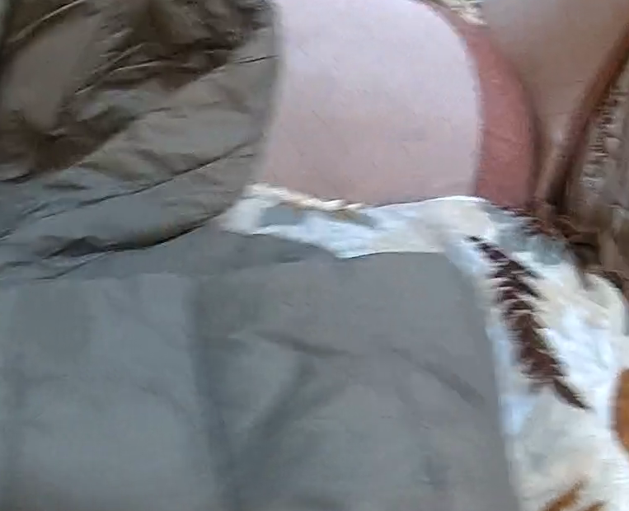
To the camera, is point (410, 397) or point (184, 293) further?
point (184, 293)

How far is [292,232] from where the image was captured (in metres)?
0.401

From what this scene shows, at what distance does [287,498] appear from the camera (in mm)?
144

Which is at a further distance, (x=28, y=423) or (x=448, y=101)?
(x=448, y=101)

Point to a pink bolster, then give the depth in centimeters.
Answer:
[377, 82], 46.8 centimeters

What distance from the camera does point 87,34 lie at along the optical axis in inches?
13.07

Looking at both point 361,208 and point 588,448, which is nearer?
point 588,448

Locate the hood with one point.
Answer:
[88,99]

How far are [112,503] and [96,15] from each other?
341 mm

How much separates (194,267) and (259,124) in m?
0.109

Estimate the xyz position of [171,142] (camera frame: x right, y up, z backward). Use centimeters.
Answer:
(-8.3, 7.2, -29.9)

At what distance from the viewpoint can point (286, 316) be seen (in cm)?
20.3

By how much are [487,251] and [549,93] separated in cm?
28.7

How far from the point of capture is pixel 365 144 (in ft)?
1.561

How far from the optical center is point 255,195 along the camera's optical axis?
450 mm

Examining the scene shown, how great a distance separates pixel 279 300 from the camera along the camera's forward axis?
0.691 feet

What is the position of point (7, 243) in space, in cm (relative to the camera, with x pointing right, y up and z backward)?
(-17.4, 1.5, -25.5)

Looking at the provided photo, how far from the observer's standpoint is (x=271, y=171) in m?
0.466

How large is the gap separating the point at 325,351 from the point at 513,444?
0.126 m
